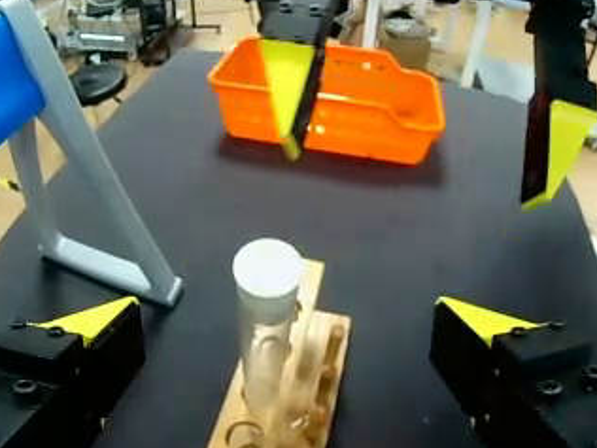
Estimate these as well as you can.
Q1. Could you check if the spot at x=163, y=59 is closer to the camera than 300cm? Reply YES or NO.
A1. YES.

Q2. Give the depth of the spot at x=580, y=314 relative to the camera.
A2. 34.7cm.

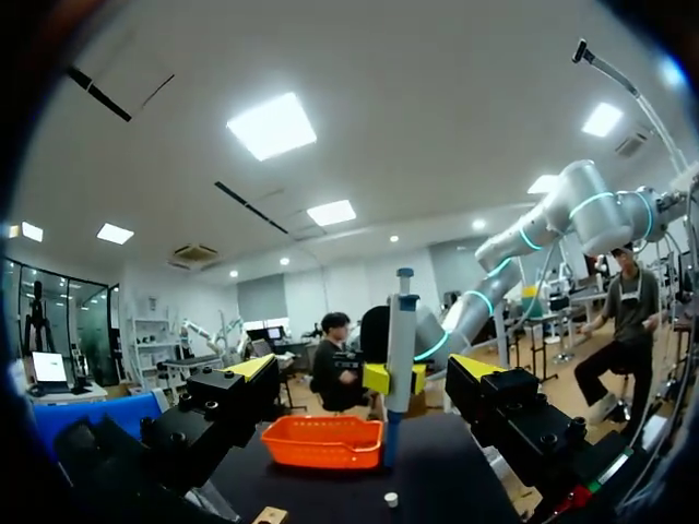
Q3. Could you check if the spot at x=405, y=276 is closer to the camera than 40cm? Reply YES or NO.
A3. YES.

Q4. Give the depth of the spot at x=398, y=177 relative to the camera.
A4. 262.0cm.

